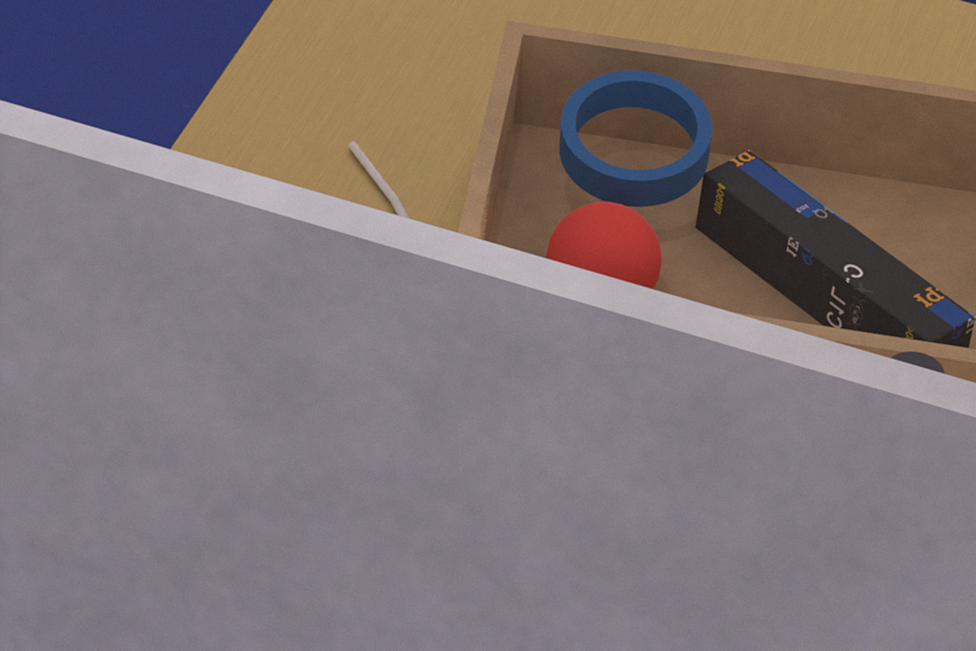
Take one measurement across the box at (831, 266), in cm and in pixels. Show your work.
Real size ≈ 5.9 cm
Edge pixels: (801, 308), (858, 231)
Apparent size = √((858 - 801)² + (308 - 231)²) = 96 px
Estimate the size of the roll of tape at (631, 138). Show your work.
Real size ≈ 9.3 cm
Edge pixels: (560, 134), (709, 143)
Apparent size = √((709 - 560)² + (143 - 134)²) = 149 px
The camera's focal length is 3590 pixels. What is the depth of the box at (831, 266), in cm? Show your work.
Distance from the camera = focal length · real size / apparent size = 3590 · 5.9 / 96 = 220.6 cm
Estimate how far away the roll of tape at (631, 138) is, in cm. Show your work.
Distance from the camera = focal length · real size / apparent size = 3590 · 9.3 / 149 = 224.1 cm
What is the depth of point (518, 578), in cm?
158.2
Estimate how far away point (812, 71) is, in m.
2.279
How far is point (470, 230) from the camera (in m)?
2.135
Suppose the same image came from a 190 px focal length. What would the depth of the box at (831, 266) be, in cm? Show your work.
Distance from the camera = focal length · real size / apparent size = 190 · 5.9 / 96 = 11.7 cm
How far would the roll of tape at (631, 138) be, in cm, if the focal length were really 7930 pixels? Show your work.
Distance from the camera = focal length · real size / apparent size = 7930 · 9.3 / 149 = 495.0 cm
